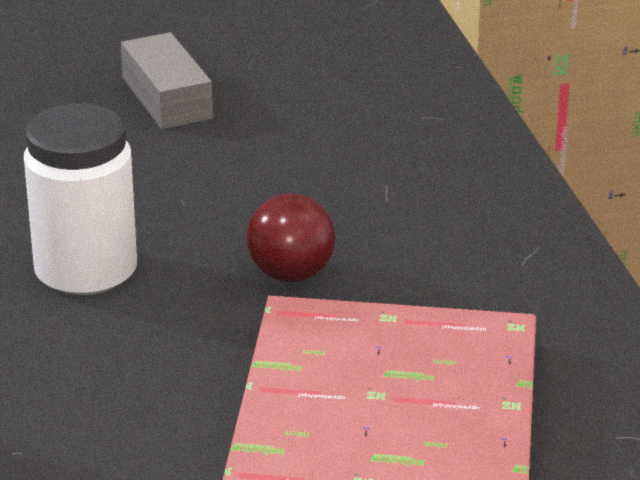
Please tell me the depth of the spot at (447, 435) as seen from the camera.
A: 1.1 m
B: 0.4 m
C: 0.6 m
A
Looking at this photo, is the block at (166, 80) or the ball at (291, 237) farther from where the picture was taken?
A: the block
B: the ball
A
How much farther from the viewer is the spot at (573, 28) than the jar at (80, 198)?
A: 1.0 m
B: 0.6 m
A
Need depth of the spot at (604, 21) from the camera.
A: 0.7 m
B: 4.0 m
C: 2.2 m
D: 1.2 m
C
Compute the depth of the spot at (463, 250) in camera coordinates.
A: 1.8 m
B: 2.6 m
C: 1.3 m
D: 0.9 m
C
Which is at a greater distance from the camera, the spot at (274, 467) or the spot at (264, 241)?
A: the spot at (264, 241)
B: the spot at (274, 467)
A
